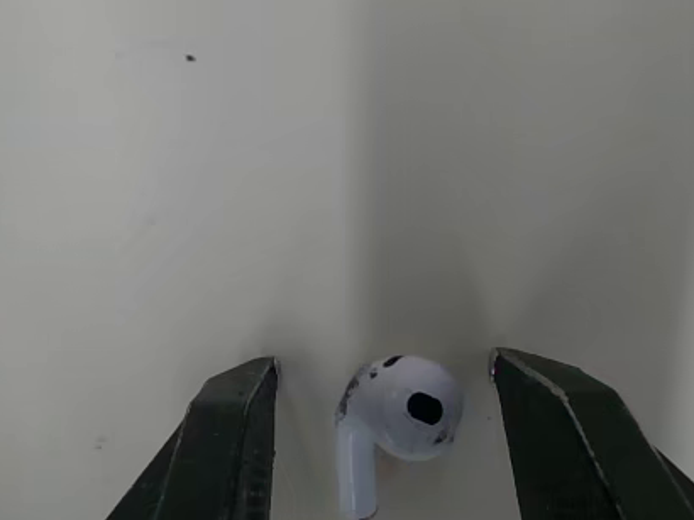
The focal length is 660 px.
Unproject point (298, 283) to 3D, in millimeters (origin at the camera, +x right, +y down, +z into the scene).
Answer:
(-7, 4, 96)

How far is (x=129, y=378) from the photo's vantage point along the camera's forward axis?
0.099 meters

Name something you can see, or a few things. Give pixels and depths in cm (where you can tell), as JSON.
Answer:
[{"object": "matte cream desk", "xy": [44, 154]}, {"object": "smooth white earbud", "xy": [395, 415], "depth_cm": 9.4}]

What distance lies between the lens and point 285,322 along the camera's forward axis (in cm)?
9.8

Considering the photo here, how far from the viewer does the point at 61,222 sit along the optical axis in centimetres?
9.2

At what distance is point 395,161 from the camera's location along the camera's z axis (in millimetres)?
93

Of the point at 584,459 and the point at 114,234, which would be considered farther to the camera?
the point at 114,234

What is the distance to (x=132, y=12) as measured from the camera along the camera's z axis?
0.086m

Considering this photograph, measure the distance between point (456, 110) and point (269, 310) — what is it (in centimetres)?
3.8

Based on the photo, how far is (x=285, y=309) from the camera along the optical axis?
97 millimetres

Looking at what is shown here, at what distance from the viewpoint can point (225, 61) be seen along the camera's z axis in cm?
8.8

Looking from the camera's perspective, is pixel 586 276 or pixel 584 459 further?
pixel 586 276

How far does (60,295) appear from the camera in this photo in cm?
9.5

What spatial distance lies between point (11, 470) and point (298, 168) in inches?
2.63

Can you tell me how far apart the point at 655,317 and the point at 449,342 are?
32 mm

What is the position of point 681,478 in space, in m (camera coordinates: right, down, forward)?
(0.034, 0.022, 0.065)
